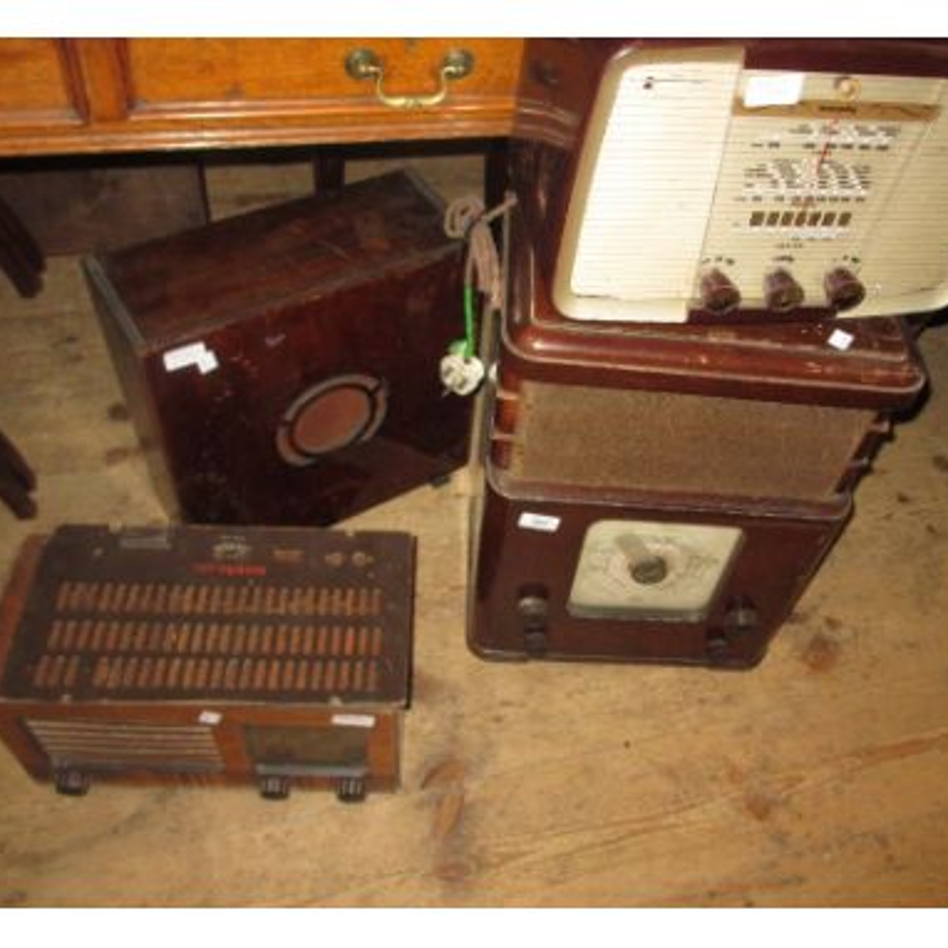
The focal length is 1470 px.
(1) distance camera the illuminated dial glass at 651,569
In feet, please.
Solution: Roughly 5.1 feet from the viewpoint.
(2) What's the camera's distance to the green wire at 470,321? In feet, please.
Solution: 5.2 feet from the camera.
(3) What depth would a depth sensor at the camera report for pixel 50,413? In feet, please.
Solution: It's about 6.3 feet away.
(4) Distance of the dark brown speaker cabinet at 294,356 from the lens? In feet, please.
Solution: Its depth is about 5.3 feet.
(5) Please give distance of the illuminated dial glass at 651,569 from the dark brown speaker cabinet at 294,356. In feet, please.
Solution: About 1.5 feet, straight-line.
